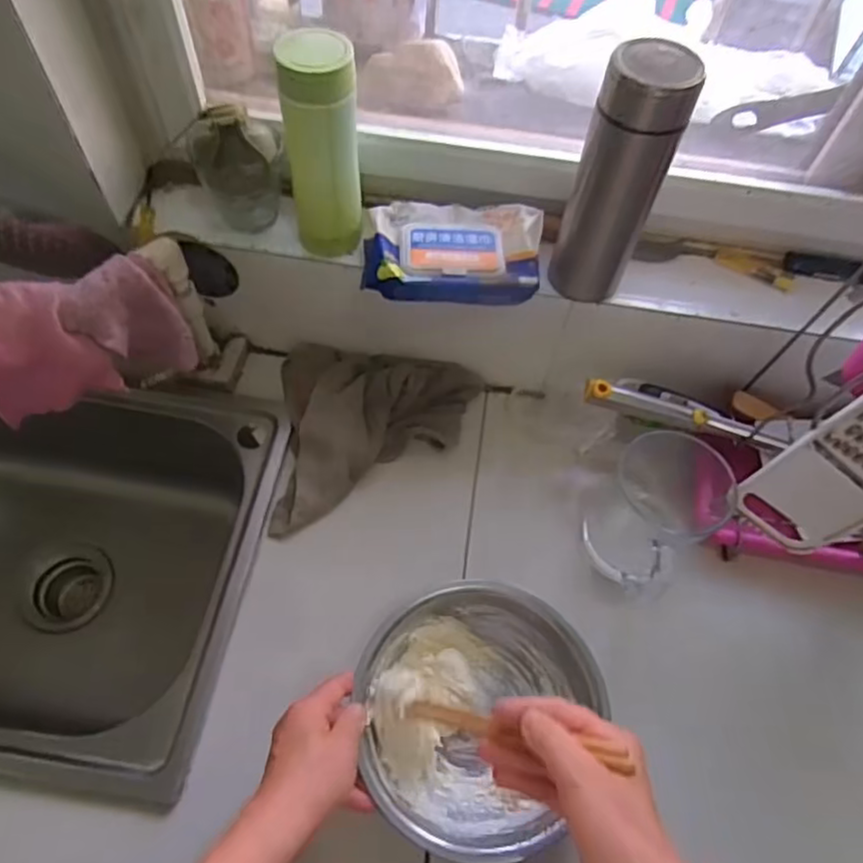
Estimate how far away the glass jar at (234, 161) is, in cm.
59.9
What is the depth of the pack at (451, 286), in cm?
60.6
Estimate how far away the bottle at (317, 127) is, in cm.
55.9
